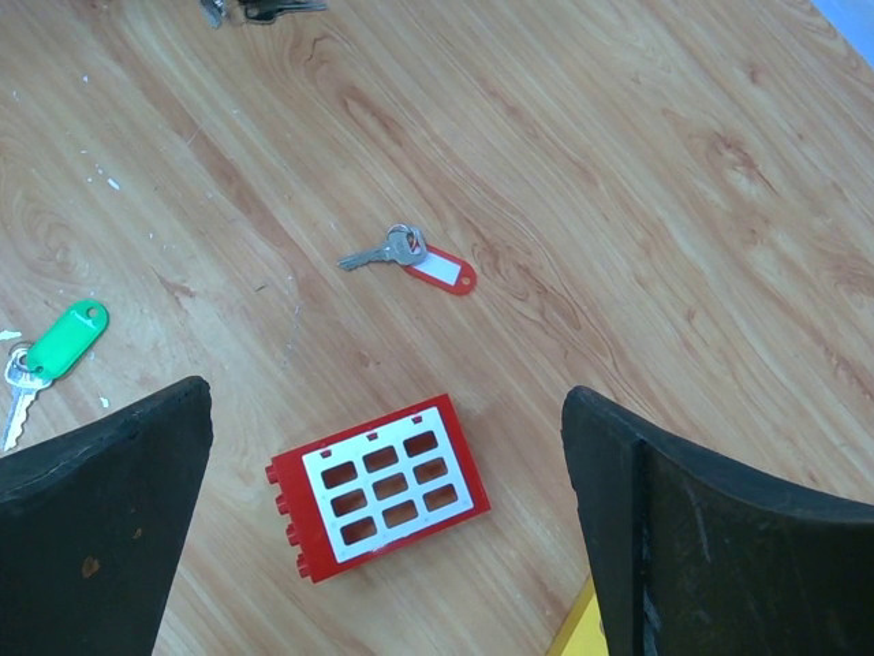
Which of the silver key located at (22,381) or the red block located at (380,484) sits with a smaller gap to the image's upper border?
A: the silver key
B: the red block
A

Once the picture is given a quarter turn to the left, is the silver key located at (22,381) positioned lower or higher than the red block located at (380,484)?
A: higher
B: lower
B

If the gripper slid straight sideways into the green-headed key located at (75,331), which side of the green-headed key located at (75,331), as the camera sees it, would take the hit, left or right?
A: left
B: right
B

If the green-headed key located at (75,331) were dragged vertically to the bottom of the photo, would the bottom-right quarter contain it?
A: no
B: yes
A

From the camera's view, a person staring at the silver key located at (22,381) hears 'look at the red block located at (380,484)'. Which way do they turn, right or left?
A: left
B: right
B

